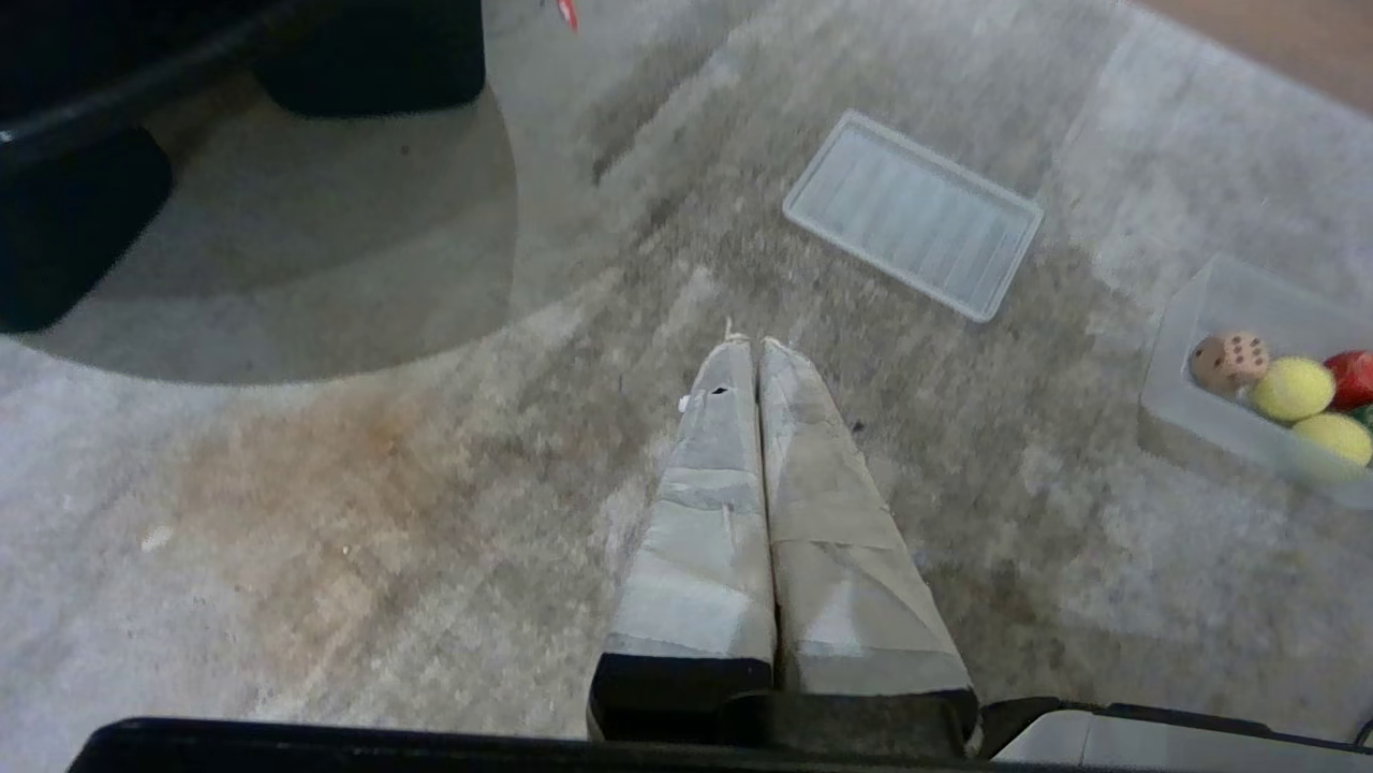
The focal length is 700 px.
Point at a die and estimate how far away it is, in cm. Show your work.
Position in the image: (1227, 355)
Opposite edges: (1214, 335), (1244, 385)
Span in the image = √((1244 − 1214)² + (385 − 335)²) = 58 px
Actual span ≈ 6.3 cm
Depth = focal length × actual span / span in the image = 700 × 6.3 / 58 = 76.0 cm
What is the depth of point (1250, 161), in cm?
88.4
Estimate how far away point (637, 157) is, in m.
0.825
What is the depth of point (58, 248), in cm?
66.8
